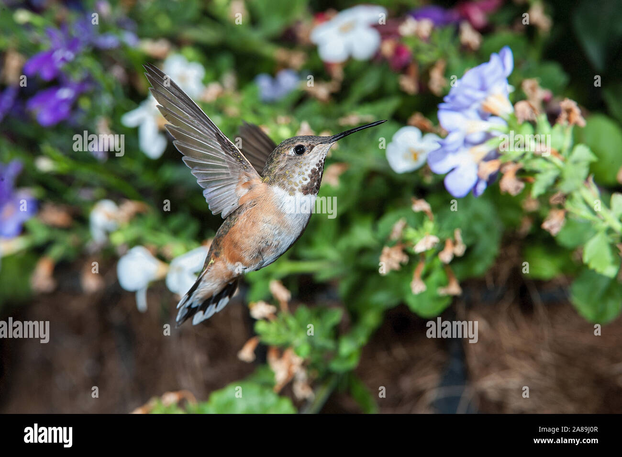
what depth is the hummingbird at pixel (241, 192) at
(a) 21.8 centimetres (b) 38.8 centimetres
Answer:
a
